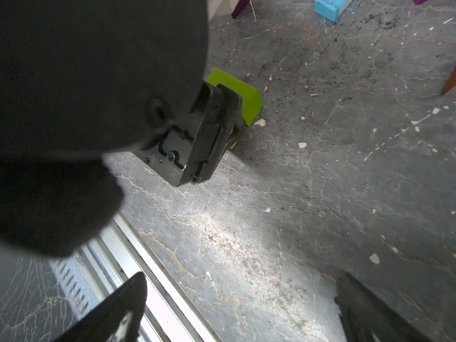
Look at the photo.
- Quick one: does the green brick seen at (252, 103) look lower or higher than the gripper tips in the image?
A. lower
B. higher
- B. higher
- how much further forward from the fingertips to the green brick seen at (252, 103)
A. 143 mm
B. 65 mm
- A. 143 mm
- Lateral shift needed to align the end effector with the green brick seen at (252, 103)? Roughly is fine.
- right by 5 mm
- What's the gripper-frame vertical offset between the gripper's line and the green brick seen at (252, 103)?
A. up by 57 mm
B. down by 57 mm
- A. up by 57 mm
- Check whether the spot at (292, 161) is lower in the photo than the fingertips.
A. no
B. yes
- A. no
